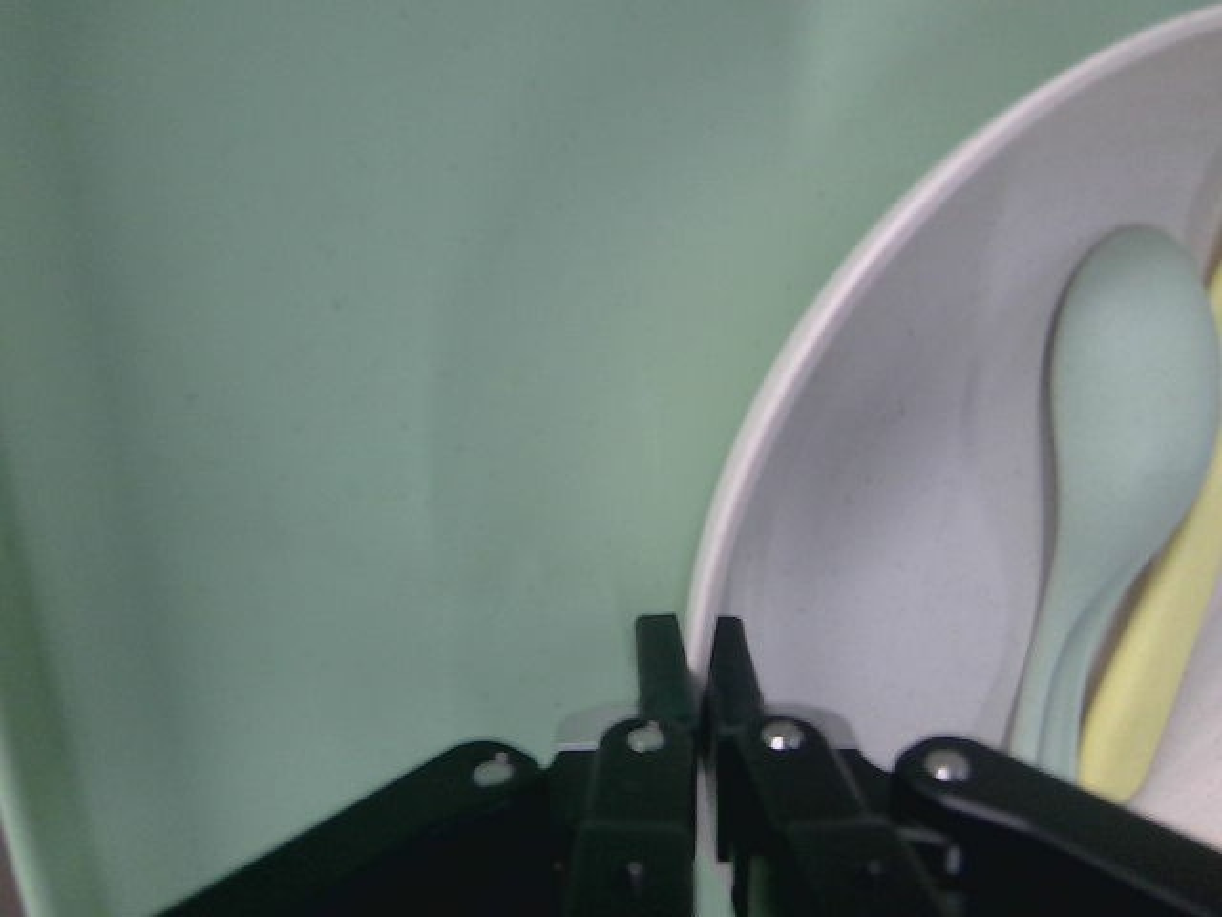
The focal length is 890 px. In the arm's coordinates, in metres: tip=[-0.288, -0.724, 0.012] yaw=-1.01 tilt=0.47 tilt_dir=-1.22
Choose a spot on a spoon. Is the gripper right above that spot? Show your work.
Spoon: at (1135, 344)
Where the gripper would land: (666, 648)
Offset right in the picture ≈ 0.096 m
Offset up in the picture ≈ 0.051 m
Picture right, in the arm's axes = (cos(yaw), sin(yaw)) = (cos(-1.01), sin(-1.01)) = (0.532, -0.847)
Picture up, in the arm's axes = (-sin(yaw), cos(yaw)) = (0.847, 0.532)
Move = offset right * picture right + offset up * picture up = 0.096 * (0.532, -0.847) + 0.051 * (0.847, 0.532) = (0.094, -0.054) m
Goal = tip + move = (-0.288, -0.724) + (0.094, -0.054) = (-0.194, -0.778) m
Distance to move = sqrt(0.094^2 + (-0.054)^2) = 0.108 m
Lined up (within 0.02 m)? 0.108 >= 0.02, so no
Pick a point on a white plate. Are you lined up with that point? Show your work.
White plate: at (875, 543)
Where the gripper would land: (666, 648)
Offset right in the picture ≈ 0.045 m
Offset up in the picture ≈ 0.014 m
Picture right, in the arm's axes = (cos(yaw), sin(yaw)) = (cos(-1.01), sin(-1.01)) = (0.532, -0.847)
Picture up, in the arm's axes = (-sin(yaw), cos(yaw)) = (0.847, 0.532)
Move = offset right * picture right + offset up * picture up = 0.045 * (0.532, -0.847) + 0.014 * (0.847, 0.532) = (0.036, -0.031) m
Goal = tip + move = (-0.288, -0.724) + (0.036, -0.031) = (-0.252, -0.755) m
Distance to move = sqrt(0.036^2 + (-0.031)^2) = 0.048 m
Lined up (within 0.02 m)? 0.048 >= 0.02, so no
